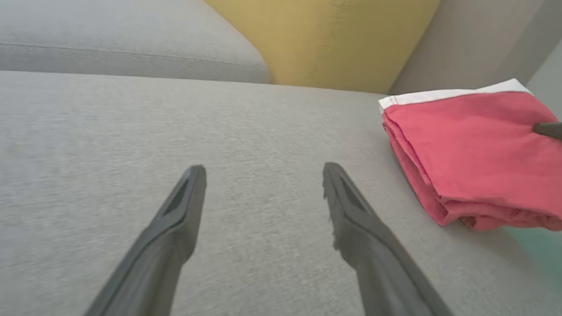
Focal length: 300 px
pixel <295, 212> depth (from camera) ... 20.9 centimetres.
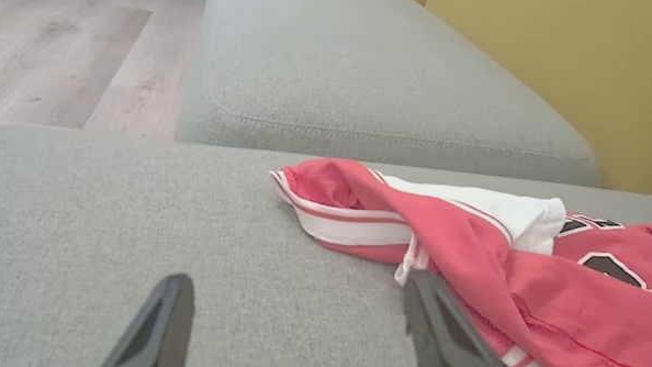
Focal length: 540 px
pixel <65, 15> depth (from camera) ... 206.1 centimetres.
